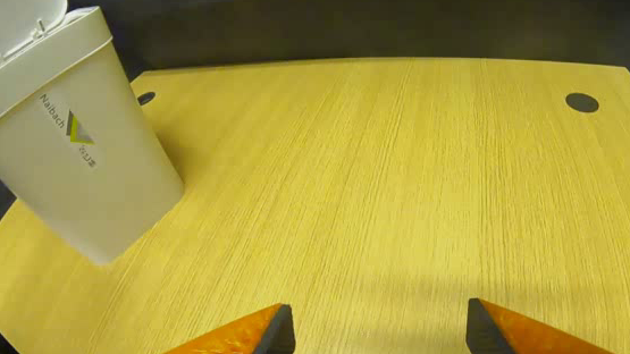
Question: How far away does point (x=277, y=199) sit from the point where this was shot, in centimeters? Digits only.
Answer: 43

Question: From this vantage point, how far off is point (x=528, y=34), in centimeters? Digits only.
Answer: 47

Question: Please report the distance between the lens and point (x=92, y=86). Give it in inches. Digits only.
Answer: 12

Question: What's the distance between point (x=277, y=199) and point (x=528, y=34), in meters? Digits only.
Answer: 0.48

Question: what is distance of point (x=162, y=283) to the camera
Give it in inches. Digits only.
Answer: 15

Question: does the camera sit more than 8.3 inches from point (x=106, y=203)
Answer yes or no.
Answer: yes

